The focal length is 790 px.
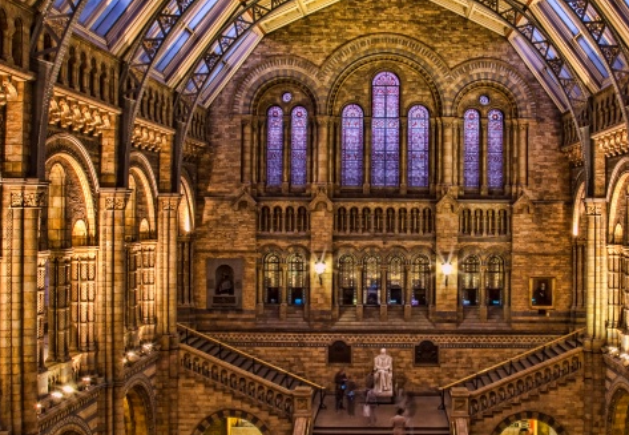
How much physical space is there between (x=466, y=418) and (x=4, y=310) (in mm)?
15055

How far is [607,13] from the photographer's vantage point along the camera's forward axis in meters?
21.9

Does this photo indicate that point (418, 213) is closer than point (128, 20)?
No

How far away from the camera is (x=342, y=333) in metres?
32.6

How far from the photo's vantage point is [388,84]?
33717 millimetres

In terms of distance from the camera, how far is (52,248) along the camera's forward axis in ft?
70.3

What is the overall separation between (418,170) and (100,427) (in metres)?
17.3

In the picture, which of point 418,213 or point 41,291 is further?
point 418,213

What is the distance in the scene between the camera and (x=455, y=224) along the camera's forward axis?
107 feet

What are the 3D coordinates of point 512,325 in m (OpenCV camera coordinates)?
(8.21, 4.46, 32.25)

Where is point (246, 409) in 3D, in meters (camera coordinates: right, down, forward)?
(-2.34, 6.66, 27.67)

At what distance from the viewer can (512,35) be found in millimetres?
31756

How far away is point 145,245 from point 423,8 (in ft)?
49.4

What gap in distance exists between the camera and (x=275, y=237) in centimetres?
3363

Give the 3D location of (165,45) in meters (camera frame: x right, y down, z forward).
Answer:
(-4.22, -4.89, 23.43)

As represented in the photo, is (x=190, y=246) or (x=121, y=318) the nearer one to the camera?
(x=121, y=318)

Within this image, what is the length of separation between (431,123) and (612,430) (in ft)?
47.1

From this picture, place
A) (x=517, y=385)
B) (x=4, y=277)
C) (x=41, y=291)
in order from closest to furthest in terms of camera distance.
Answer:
(x=4, y=277) < (x=41, y=291) < (x=517, y=385)

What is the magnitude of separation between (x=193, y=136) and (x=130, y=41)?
29.4ft

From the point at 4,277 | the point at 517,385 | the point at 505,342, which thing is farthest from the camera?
the point at 505,342

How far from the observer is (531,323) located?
106 ft

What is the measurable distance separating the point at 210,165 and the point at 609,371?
17.9m

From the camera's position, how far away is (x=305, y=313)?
1313 inches
